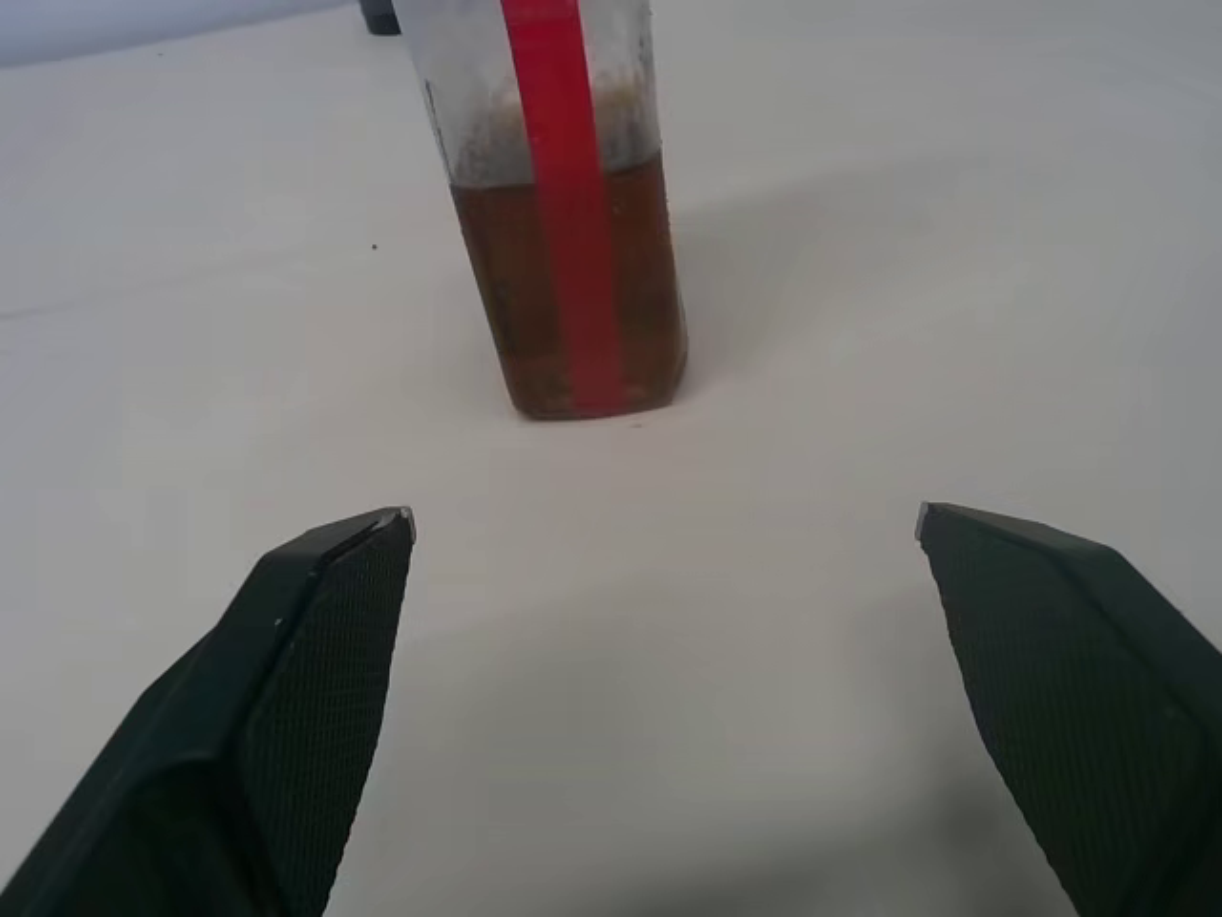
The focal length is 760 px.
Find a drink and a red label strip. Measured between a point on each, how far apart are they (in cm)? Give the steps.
Drink: pixel (503, 224), depth ≈ 15.6 cm
Red label strip: pixel (566, 128), depth ≈ 14.4 cm
Difference across the image ≈ 2.0 cm
Depth difference = 15.6 - 14.4 = 1.2 cm
Total distance = √(difference across the image² + depth difference²) = √(2.0² + 1.2²) = 2.3 cm
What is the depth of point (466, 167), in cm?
15.0
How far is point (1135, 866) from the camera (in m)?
0.063
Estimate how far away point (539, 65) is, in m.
0.136
